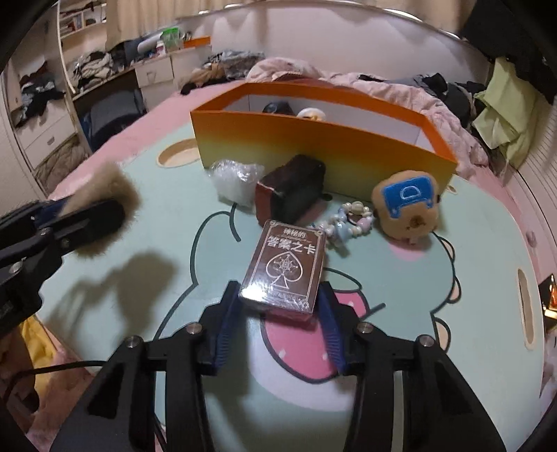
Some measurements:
**Which has the larger distance to the camera, the brown card box at (x=287, y=266) or the dark red box at (x=290, y=194)?**
The dark red box

**Is the breadth of the brown card box at (x=287, y=266) smaller than 2 centimetres?**
No

